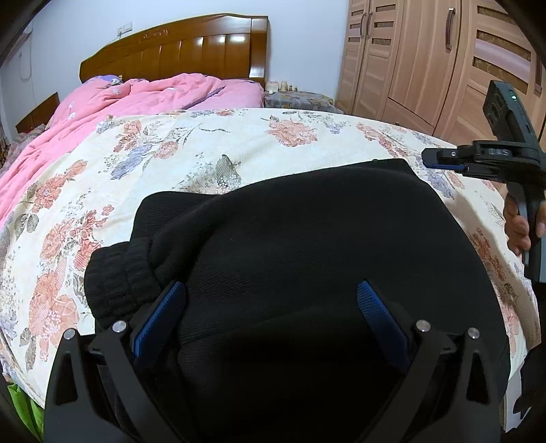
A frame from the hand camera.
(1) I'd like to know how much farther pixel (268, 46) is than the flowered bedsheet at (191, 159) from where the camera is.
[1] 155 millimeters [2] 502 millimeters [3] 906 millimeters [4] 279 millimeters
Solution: [3] 906 millimeters
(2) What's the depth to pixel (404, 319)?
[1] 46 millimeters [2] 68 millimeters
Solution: [2] 68 millimeters
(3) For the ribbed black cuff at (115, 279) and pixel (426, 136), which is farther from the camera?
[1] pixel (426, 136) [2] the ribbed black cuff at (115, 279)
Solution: [1] pixel (426, 136)
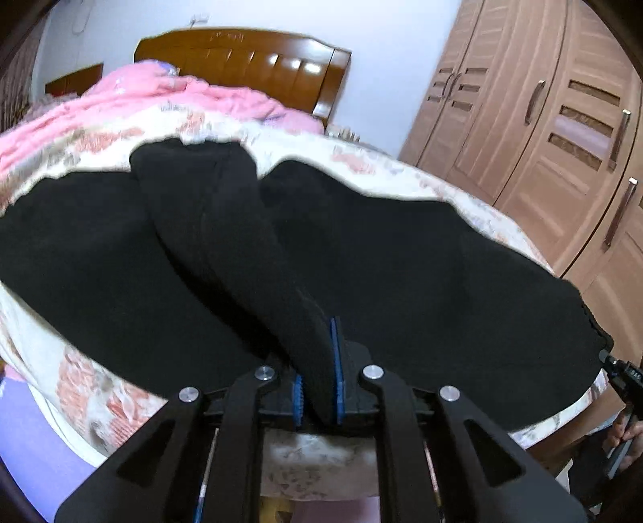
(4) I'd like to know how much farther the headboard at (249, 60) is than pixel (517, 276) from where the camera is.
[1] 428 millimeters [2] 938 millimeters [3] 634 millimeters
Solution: [2] 938 millimeters
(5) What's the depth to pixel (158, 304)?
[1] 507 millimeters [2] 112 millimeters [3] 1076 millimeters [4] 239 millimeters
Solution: [2] 112 millimeters
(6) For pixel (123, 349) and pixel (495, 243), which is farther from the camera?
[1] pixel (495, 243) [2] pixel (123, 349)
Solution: [1] pixel (495, 243)
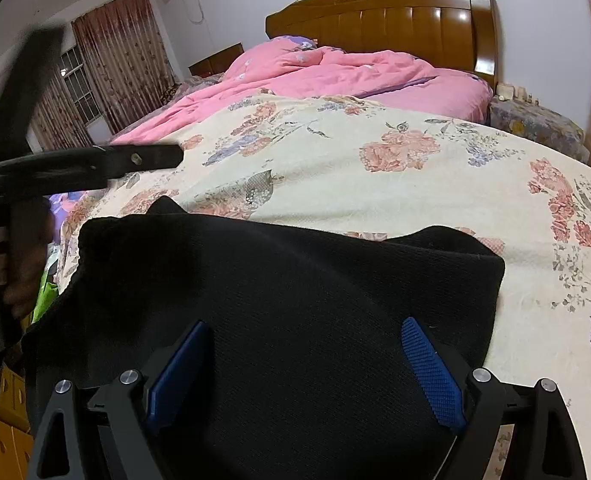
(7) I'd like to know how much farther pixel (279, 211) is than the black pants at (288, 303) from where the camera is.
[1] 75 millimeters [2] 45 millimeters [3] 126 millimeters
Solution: [3] 126 millimeters
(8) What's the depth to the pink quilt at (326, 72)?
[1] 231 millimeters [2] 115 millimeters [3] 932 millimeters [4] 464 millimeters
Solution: [3] 932 millimeters
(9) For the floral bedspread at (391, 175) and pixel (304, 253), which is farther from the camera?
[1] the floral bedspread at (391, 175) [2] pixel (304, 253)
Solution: [1] the floral bedspread at (391, 175)
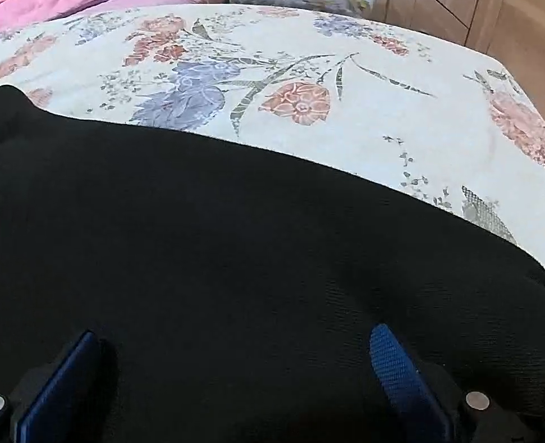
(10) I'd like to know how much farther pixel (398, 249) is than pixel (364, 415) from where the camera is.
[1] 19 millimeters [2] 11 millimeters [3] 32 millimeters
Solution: [3] 32 millimeters
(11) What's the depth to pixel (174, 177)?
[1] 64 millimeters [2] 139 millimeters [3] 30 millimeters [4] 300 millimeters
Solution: [2] 139 millimeters
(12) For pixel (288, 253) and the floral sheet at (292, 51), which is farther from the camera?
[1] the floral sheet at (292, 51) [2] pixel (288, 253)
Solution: [1] the floral sheet at (292, 51)
